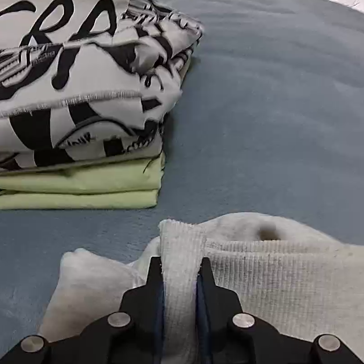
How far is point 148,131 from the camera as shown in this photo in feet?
0.557

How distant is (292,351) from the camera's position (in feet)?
0.217

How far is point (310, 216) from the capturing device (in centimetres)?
15.4

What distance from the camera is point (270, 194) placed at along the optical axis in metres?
0.166

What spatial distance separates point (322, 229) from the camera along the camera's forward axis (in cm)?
14.7

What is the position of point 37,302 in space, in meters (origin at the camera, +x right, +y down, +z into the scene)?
(-0.070, 0.058, 0.113)

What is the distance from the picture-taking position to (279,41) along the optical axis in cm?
36.4

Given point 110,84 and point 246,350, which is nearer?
point 246,350

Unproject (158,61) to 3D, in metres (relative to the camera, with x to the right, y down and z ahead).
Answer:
(-0.017, -0.092, 0.197)

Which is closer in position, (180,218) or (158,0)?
(180,218)

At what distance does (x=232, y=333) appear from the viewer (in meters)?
0.073

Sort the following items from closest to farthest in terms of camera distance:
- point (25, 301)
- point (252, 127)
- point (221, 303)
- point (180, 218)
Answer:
point (221, 303) → point (25, 301) → point (180, 218) → point (252, 127)

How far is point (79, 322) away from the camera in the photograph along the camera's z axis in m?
0.093

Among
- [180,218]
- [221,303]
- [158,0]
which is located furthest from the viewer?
[158,0]

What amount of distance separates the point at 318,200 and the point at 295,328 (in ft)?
0.283

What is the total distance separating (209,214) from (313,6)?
0.843 m

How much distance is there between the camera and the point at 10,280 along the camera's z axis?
0.394ft

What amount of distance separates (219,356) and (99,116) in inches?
5.47

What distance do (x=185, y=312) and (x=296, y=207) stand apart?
0.096m

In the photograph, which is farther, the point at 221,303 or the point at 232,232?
the point at 232,232

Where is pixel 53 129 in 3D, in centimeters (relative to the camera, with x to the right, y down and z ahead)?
(-7.7, -3.2, 15.4)

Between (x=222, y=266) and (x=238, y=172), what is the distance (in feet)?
0.249

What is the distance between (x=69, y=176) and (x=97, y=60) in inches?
3.11
